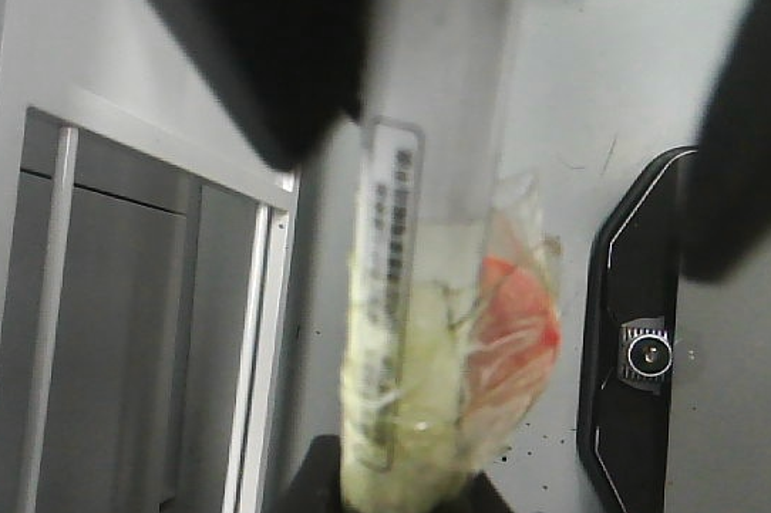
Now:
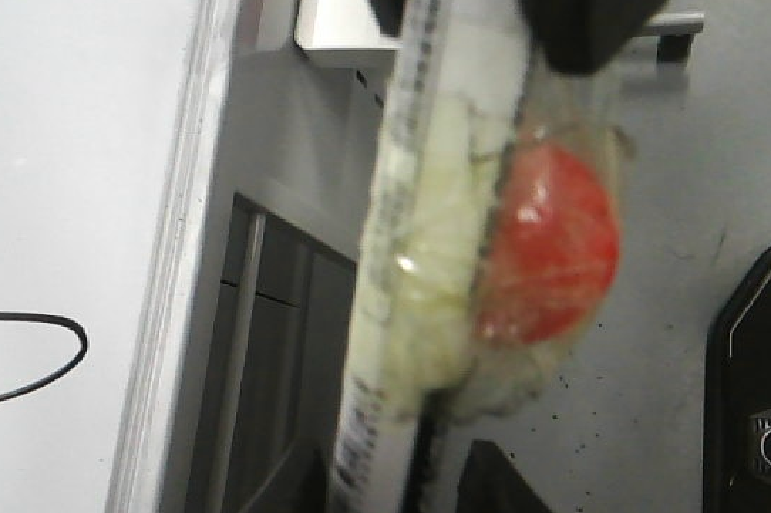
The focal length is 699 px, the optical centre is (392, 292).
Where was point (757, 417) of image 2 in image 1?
[628, 326]
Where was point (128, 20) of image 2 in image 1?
out of view
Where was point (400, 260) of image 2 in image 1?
moved
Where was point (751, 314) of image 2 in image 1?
[630, 226]
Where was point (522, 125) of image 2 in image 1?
moved
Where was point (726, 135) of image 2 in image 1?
[622, 41]
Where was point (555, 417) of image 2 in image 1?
hidden
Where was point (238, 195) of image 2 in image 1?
[33, 109]
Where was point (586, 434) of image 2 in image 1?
hidden
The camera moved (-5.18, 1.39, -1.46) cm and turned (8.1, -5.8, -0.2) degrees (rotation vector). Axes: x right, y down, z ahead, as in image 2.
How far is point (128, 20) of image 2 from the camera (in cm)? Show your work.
Same point in image 1: out of view, so can't triangulate
Depth by eye ≈ 27.0 cm
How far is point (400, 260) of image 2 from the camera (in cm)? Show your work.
Same point in image 1: it moved, so can't triangulate
Depth by eye ≈ 7.9 cm
